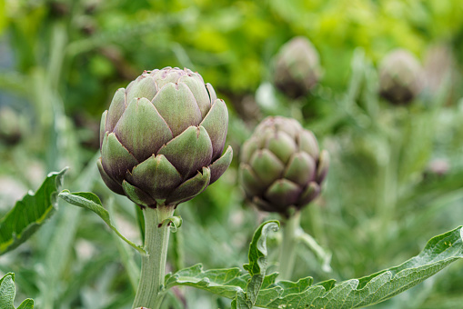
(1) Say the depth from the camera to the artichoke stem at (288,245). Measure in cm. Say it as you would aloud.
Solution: Eighty-two centimetres.
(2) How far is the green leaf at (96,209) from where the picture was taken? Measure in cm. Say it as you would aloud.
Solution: Fifty-six centimetres.
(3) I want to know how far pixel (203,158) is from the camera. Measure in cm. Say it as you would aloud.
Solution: Fifty-six centimetres.
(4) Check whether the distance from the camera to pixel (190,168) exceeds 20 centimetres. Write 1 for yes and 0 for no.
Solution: 1
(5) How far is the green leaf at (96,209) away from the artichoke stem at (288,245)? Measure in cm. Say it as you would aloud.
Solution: Thirty-one centimetres.
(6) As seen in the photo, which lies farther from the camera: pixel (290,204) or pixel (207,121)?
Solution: Pixel (290,204).
